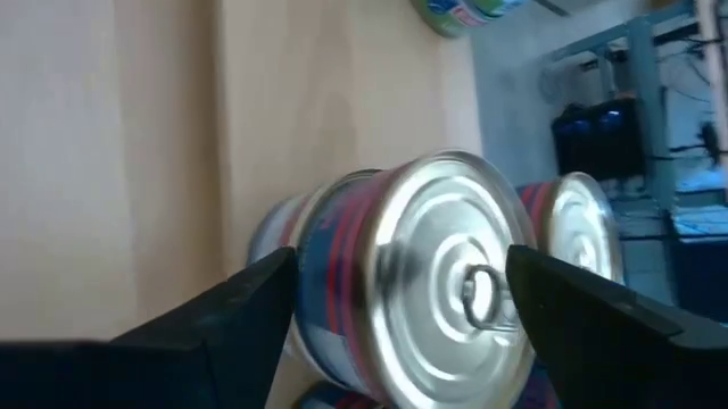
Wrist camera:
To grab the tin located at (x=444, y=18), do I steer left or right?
right
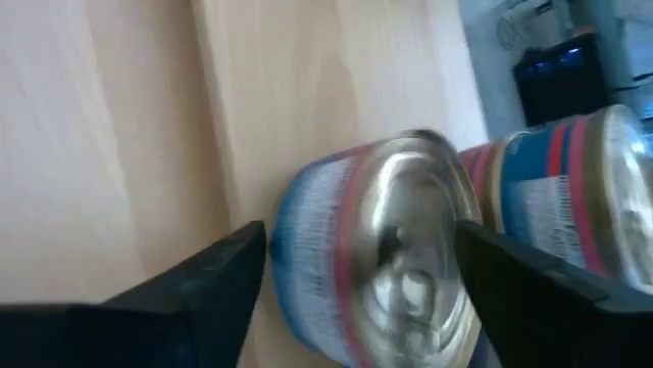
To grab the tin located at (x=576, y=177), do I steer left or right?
right
